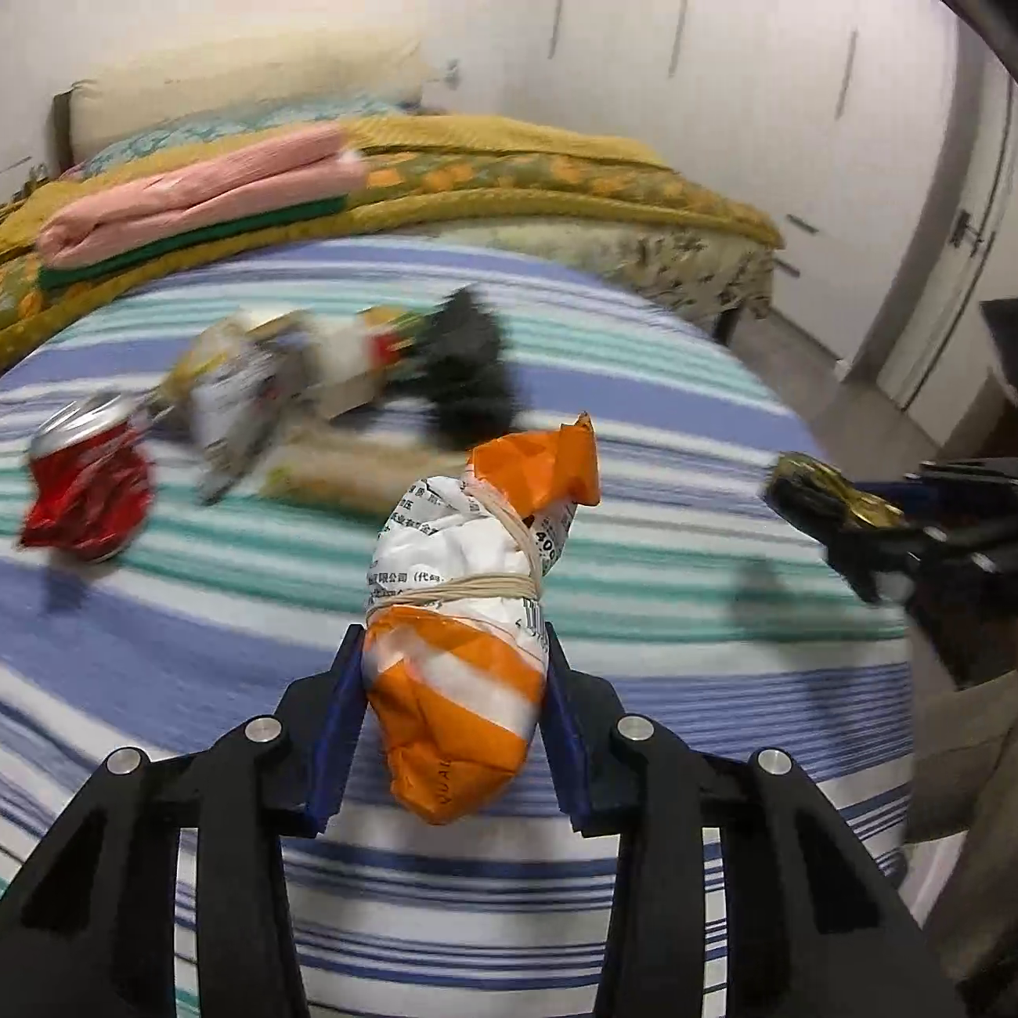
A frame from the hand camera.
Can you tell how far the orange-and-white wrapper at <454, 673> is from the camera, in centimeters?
Depth: 9.3 centimeters.
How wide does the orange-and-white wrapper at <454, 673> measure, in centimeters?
Maybe 4.3 centimeters.
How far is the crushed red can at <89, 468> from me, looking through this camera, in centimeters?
I'd estimate 15.0 centimeters.
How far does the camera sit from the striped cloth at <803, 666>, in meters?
Around 0.171 meters.
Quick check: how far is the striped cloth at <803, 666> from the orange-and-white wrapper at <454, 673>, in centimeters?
Straight line: 18.3 centimeters.
